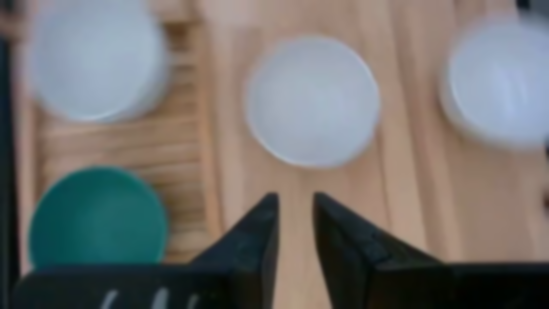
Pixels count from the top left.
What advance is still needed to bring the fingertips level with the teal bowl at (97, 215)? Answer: 8.0 inches
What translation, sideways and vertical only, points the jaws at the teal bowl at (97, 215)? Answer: 9.3 inches left; 5.2 inches down
